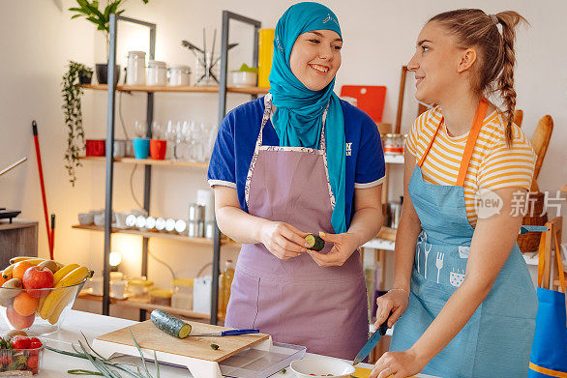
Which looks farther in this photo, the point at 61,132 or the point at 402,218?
the point at 61,132

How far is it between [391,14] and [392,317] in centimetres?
236

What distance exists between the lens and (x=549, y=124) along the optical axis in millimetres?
3128

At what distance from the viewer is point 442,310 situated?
5.43 feet

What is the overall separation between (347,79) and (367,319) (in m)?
2.06

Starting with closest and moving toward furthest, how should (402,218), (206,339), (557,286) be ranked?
(206,339) < (402,218) < (557,286)

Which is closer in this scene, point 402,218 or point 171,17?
point 402,218

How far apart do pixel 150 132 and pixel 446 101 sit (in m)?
2.79

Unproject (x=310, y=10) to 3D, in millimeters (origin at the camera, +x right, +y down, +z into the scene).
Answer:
(76, -510, 1970)

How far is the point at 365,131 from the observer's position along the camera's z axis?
6.92ft

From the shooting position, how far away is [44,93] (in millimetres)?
4324

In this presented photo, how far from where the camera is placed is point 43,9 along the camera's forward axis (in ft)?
14.0

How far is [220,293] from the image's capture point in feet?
13.0

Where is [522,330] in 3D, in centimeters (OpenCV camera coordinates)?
(64, 38, 183)

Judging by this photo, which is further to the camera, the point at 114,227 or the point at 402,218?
the point at 114,227

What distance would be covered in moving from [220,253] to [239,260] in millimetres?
1898

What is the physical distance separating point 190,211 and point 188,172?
409 millimetres

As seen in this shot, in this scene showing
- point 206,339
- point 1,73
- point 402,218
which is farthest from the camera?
point 1,73

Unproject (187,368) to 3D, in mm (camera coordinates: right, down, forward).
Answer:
(-232, 434, 1658)

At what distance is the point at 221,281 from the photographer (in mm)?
3974

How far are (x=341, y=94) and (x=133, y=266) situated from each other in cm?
184

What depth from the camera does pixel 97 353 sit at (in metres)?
1.71

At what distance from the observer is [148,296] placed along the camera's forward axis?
14.3ft
